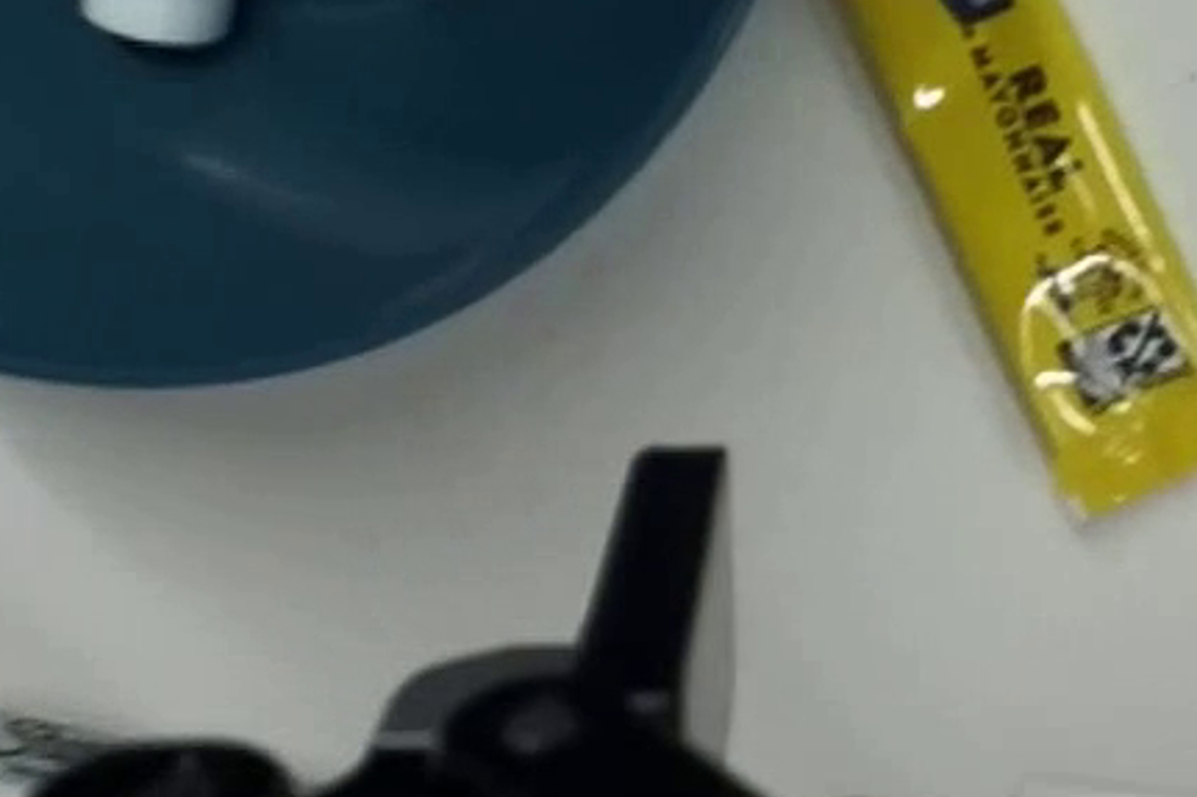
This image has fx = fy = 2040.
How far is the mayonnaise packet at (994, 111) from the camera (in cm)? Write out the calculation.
Real size ≈ 2.7 cm
Edges: (905, 149), (1095, 70)
Size in pixels = √((1095 − 905)² + (149 − 70)²) = 206 px
Distance = focal length × real size ÷ size in pixels = 2040 × 2.7 ÷ 206 = 26.7 cm
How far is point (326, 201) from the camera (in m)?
0.263
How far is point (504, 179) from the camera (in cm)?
24.4
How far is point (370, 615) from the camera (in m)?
0.317
